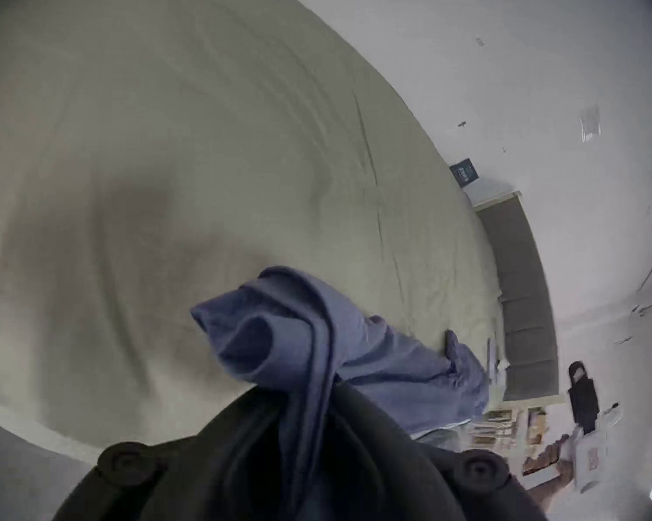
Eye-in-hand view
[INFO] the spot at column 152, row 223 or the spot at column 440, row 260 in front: the spot at column 152, row 223
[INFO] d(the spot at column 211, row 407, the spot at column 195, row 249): 4 in
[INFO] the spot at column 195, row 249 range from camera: 6 in
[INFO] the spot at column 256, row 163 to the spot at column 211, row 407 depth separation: 3 in
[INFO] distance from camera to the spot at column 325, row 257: 10 in
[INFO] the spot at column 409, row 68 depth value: 32 in
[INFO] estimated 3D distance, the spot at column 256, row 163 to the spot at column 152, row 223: 4 in
